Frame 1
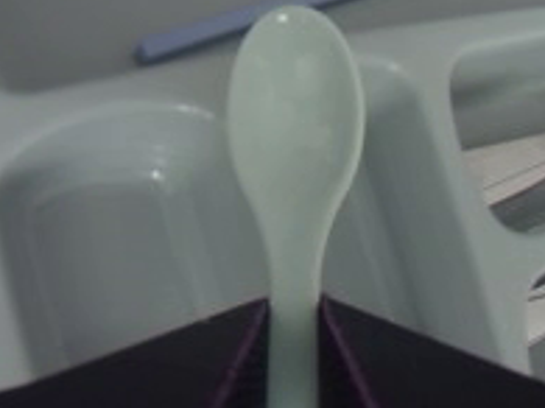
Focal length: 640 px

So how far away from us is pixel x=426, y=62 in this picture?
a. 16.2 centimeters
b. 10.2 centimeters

a.

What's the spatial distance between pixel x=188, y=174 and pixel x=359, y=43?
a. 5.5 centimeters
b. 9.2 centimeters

a.

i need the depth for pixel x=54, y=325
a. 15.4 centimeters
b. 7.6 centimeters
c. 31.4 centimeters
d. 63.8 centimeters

a.

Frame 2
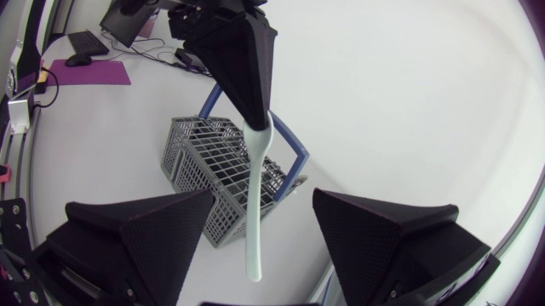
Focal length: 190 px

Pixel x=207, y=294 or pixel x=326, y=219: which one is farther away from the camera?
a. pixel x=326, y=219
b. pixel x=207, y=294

b.

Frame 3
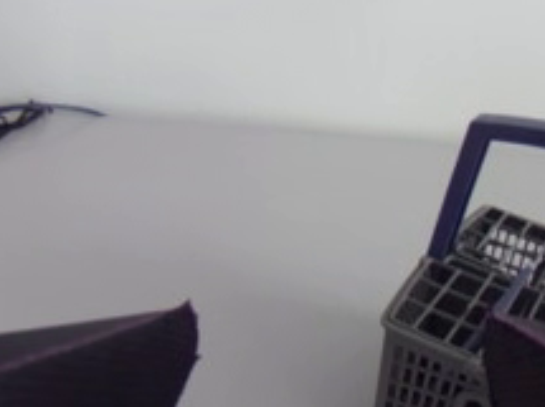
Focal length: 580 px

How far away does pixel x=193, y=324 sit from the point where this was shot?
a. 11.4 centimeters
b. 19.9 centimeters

a.

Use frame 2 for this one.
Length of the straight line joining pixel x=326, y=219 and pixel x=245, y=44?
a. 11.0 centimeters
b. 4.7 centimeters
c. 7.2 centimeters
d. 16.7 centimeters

a.

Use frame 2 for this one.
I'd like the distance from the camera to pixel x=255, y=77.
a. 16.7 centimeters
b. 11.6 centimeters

b.

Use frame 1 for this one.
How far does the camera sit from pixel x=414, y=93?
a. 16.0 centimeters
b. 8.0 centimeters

a.

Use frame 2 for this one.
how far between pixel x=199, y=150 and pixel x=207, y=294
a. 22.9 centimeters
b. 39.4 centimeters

a.

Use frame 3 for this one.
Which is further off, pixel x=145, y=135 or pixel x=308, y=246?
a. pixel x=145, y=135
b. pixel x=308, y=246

a.

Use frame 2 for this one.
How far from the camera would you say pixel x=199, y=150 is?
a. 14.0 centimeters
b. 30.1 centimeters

b.

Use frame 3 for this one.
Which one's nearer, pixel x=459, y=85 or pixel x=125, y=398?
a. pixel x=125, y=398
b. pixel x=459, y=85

a.

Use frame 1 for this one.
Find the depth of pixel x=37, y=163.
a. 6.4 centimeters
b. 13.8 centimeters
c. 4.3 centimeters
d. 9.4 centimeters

b.

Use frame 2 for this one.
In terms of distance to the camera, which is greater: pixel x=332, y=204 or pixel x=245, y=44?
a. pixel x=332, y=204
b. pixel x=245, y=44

b.

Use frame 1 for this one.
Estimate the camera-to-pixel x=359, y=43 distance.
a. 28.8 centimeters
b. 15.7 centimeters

b.

